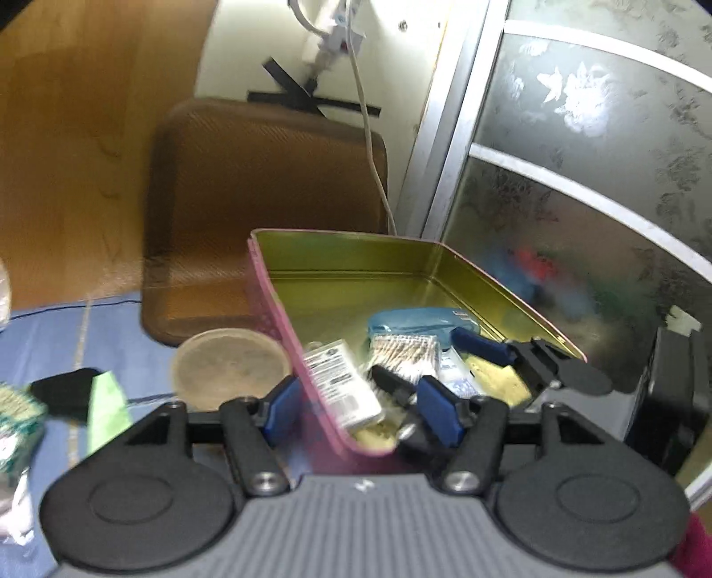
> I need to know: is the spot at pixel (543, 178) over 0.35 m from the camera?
Yes.
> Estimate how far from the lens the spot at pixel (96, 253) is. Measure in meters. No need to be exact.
0.33 m.
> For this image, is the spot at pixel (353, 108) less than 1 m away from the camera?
Yes.
